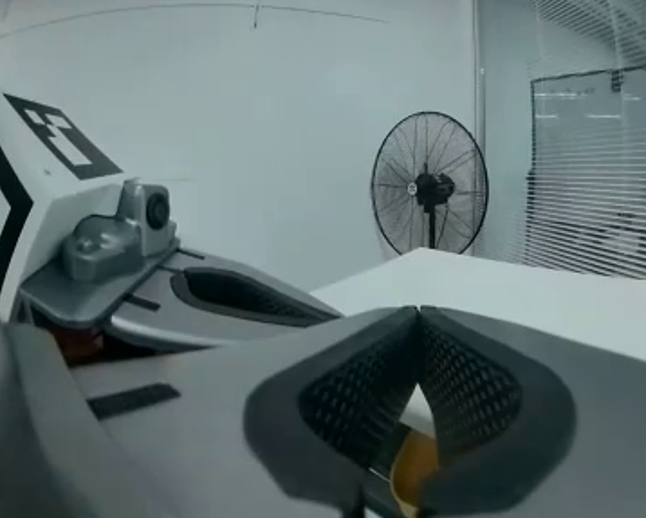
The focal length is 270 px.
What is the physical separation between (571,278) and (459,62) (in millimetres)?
1734

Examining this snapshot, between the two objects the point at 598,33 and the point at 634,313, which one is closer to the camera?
the point at 634,313

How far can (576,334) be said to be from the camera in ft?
0.498

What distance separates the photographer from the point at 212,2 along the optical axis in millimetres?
1266

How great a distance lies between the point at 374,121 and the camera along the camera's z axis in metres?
1.493

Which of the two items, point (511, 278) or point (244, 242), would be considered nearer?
point (511, 278)

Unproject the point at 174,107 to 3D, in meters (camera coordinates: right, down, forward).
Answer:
(-0.932, -0.797, 1.467)

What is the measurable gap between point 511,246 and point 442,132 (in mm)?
694

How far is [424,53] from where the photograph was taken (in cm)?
134.1

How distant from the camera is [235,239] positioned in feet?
5.600

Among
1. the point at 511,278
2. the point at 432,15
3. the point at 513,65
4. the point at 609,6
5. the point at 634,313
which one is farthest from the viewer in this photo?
the point at 432,15

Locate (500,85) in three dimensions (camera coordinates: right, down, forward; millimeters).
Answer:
(873, -869, 995)

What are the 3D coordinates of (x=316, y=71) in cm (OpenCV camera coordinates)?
(-10.7, -107.5, 140.5)

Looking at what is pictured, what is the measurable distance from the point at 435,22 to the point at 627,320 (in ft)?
6.655

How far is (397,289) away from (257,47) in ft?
5.625

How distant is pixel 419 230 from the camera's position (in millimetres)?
1394

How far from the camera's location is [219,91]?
1444 mm

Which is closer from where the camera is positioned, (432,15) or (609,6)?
(609,6)

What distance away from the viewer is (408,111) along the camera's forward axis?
146.7 centimetres

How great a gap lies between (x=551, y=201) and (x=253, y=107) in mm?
1637

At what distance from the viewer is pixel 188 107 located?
1.470m

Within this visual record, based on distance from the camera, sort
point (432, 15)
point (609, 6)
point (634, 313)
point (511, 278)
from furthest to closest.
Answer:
point (432, 15) → point (609, 6) → point (511, 278) → point (634, 313)

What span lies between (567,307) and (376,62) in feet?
5.665
